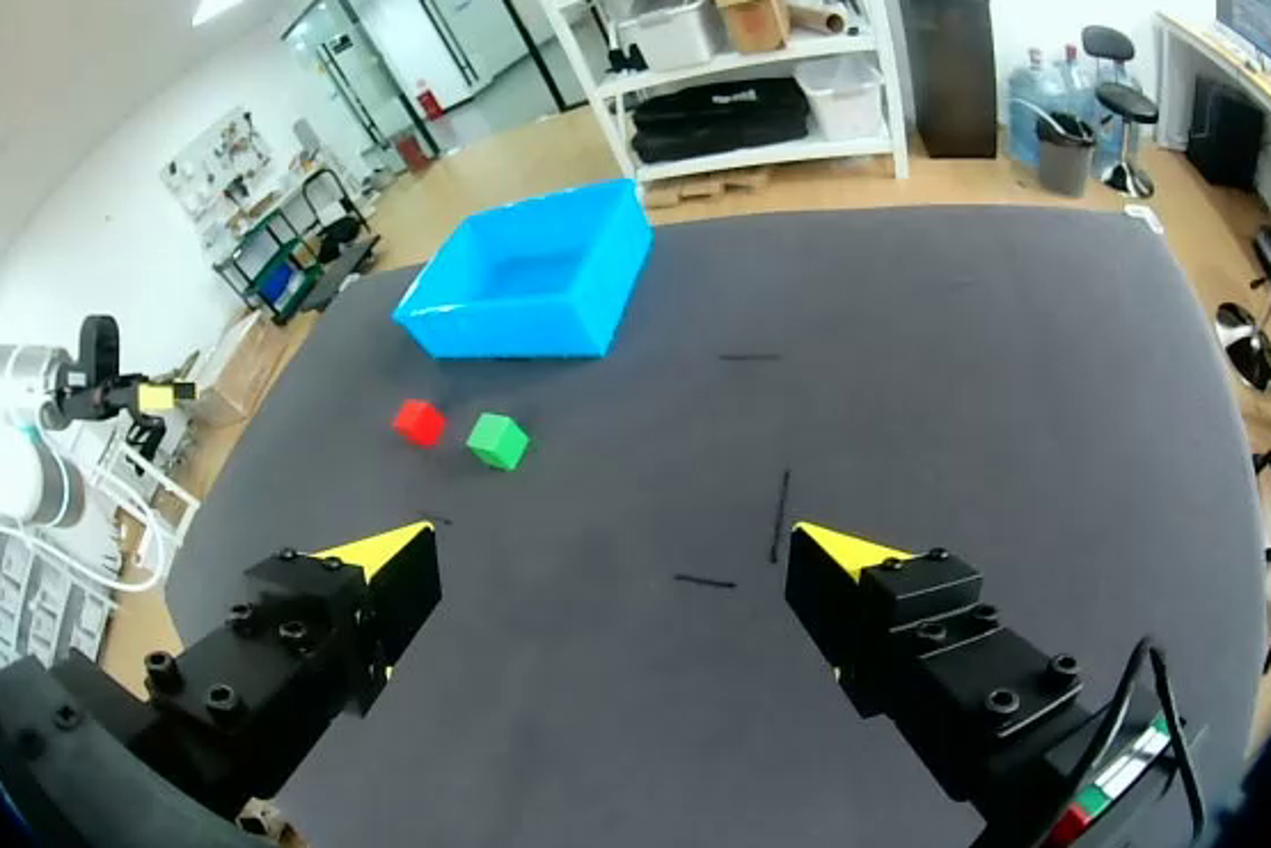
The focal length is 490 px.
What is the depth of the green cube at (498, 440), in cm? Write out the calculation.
Actual size ≈ 4.6 cm
Edges: (472, 427), (525, 454)
Apparent size = sqrt((525 - 472)^2 + (454 - 427)^2) = 59 px
Depth = focal length * actual size / apparent size = 490 * 4.6 / 59 = 38.2 cm
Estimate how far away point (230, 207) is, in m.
3.025
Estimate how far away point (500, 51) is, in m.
3.140
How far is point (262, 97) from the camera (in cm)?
300.2
